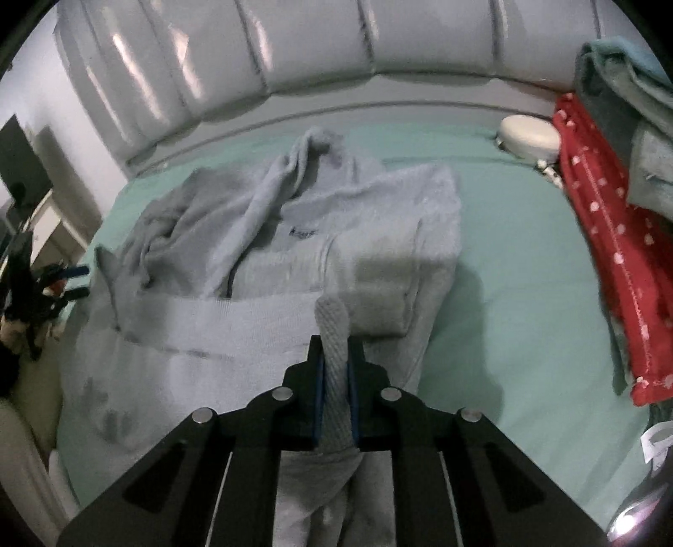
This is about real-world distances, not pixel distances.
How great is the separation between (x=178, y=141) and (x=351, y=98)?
1.255 ft

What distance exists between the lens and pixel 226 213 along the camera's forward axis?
24.1 centimetres

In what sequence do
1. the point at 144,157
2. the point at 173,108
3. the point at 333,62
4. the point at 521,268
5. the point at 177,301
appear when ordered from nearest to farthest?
1. the point at 521,268
2. the point at 177,301
3. the point at 333,62
4. the point at 173,108
5. the point at 144,157

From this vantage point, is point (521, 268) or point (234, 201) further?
point (234, 201)

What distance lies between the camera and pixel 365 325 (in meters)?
0.153

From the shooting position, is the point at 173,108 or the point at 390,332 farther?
the point at 173,108

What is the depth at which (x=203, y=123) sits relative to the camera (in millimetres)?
379

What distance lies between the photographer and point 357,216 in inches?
8.97

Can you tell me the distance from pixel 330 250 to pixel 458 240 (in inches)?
3.97

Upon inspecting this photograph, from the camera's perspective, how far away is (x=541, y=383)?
115mm

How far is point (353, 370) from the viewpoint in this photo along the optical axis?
0.305 ft

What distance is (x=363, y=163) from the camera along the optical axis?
26.2 centimetres

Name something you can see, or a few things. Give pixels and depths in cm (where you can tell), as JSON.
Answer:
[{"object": "red dotted cloth", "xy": [606, 236]}, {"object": "padded grey headboard", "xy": [295, 55]}, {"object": "hoodie", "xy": [332, 337], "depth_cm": 11.2}]

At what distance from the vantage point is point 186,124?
1.246ft

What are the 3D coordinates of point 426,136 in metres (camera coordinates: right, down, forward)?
(0.127, -0.195, 0.293)

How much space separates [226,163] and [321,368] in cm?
42.0

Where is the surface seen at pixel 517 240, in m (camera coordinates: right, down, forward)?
(0.161, -0.035, 0.180)

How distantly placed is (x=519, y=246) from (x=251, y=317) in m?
0.227
